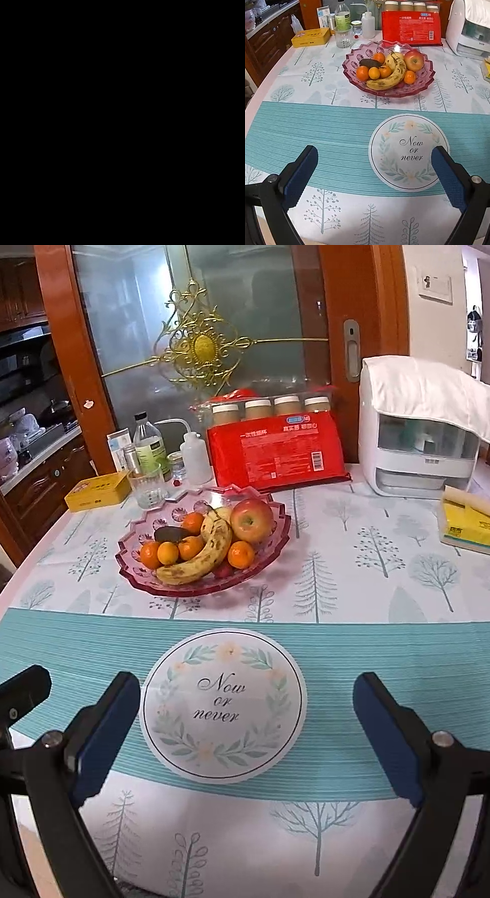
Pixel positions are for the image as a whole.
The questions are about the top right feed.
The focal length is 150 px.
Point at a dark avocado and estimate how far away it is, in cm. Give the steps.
Location: (370, 63)
Edges: (359, 63), (381, 63)
Size in the image = 381 − 359 = 22 px
True size ≈ 6.9 cm
Distance = focal length × true size / size in the image = 150 × 6.9 / 22 = 47.0 cm
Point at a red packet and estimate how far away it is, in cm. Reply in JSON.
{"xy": [411, 29], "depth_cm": 54.9}
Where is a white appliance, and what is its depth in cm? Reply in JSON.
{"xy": [477, 26], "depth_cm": 45.5}
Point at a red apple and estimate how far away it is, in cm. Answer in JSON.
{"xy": [414, 61], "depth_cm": 42.2}
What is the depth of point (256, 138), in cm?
34.5
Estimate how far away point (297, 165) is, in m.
0.083
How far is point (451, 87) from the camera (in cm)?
46.5
